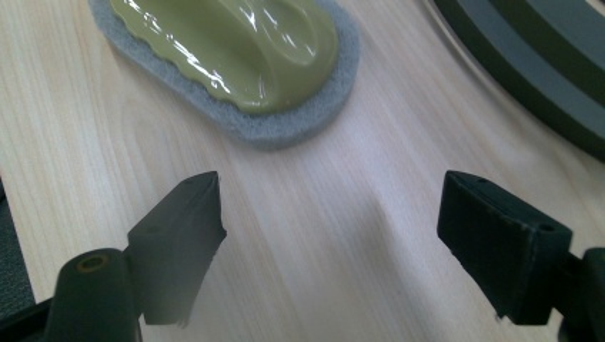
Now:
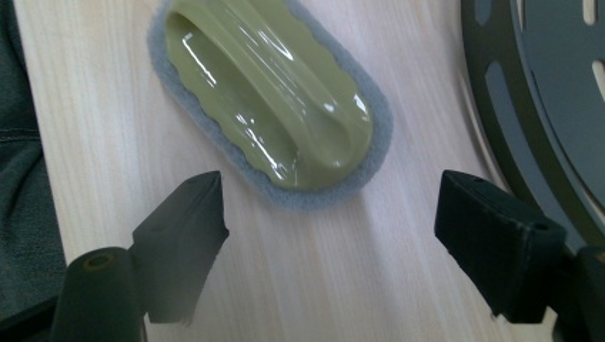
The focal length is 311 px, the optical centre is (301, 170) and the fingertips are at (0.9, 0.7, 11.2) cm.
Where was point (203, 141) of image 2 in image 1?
[160, 93]
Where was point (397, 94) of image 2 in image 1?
[357, 15]
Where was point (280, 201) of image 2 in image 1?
[253, 130]
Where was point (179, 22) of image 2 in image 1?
out of view
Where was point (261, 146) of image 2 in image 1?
[223, 72]
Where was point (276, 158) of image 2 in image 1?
[240, 83]
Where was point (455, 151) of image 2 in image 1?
[433, 62]
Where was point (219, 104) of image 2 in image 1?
[171, 42]
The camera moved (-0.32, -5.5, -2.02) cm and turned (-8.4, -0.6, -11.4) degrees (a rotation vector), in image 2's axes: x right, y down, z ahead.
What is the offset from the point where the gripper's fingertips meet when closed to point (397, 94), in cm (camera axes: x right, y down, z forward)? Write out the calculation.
Same point in image 1: (357, 15)
Lens distortion: small
With the camera's turn undone = (357, 15) rotated by (8.4, 0.6, 11.4) degrees = (402, -31)
Parallax in y = -31 - 94 = -125 px
Pixels from centre = -31 - 170 = -201 px
Depth = (focal length * move down - pixels from centre * move ahead) / parallax = (311 * (-5.5) - (-201) * (-2.02)) / (-125) = (-1710.5 - 406.02) / (-125) = -2116.52 / (-125) = 16.9 cm
Right of the camera = (x - centre x) * depth / focal length = (397 - 301) * 16.9 / 311 = 5.2 cm
Down from the camera = (y - centre y) * depth / focal length = (94 - 170) * 16.9 / 311 = -4.1 cm
Offset = (right, down, depth) - fingertips = (5.2, -4.1, 16.9) - (0.9, 0.7, 11.2) = (4.3, -4.8, 5.7) cm
Would closing now pinch that exact spot? no
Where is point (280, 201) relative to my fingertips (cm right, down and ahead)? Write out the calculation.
Same point in image 1: (253, 130)
Lens distortion: small
With the camera's turn undone = (253, 130) rotated by (8.4, 0.6, 11.4) degrees = (269, 74)
Parallax in y = 74 - 201 = -127 px
Pixels from centre = 74 - 170 = -96 px
Depth = (focal length * move down - pixels from centre * move ahead) / parallax = (311 * (-5.5) - (-96) * (-2.02)) / (-127) = (-1710.5 - 193.92) / (-127) = -1904.42 / (-127) = 15.0 cm
Right of the camera = (x - centre x) * depth / focal length = (280 - 301) * 15.0 / 311 = -1.0 cm
Down from the camera = (y - centre y) * depth / focal length = (201 - 170) * 15.0 / 311 = 1.5 cm
Offset = (right, down, depth) - fingertips = (-1.0, 1.5, 15.0) - (0.9, 0.7, 11.2) = (-1.9, 0.8, 3.8) cm
Would closing now pinch that exact spot? no
